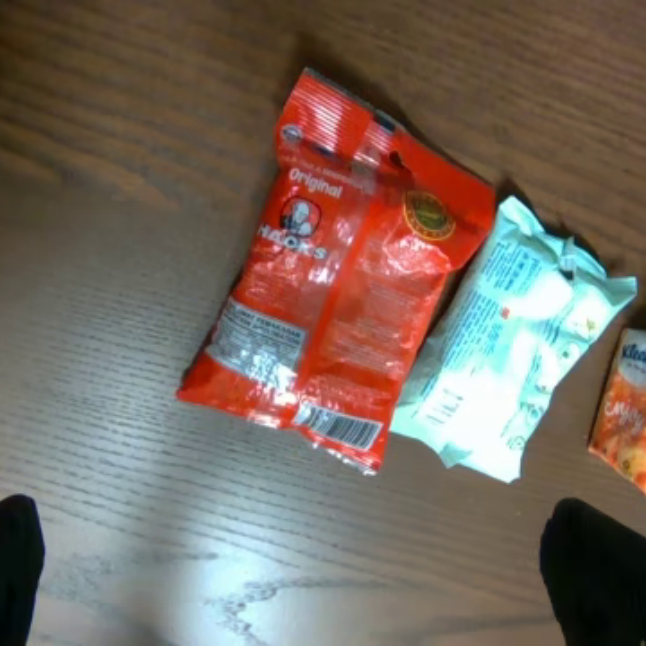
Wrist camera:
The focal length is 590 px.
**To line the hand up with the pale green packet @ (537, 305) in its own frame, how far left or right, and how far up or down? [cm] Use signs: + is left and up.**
(-12.2, -4.5)

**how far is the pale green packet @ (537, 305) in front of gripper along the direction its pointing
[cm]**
18.8

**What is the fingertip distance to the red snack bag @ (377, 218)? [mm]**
188

